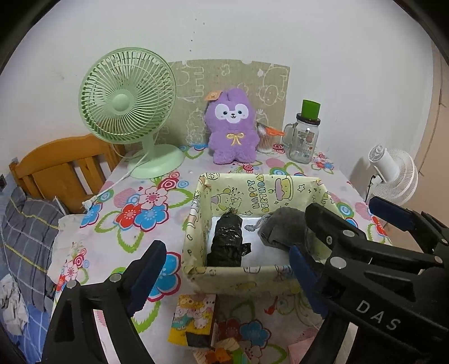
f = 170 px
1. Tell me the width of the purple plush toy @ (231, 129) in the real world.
131 millimetres
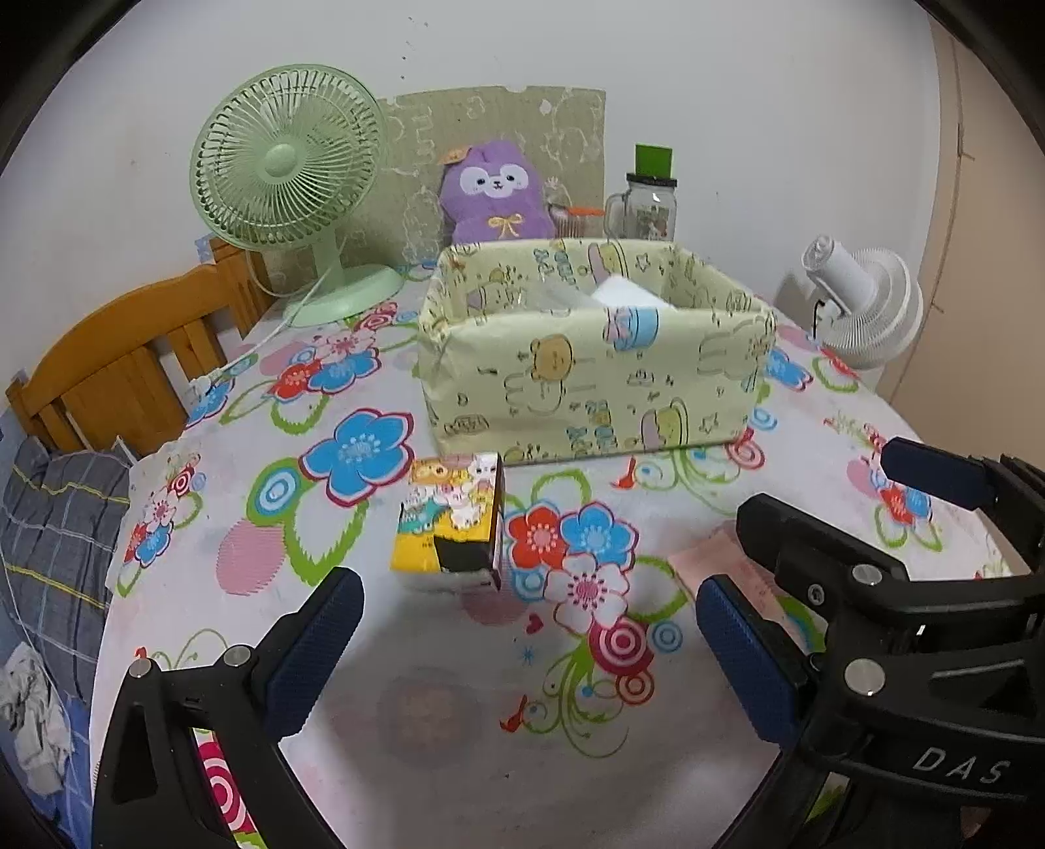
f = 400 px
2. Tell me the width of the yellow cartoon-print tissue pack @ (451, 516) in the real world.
50 millimetres
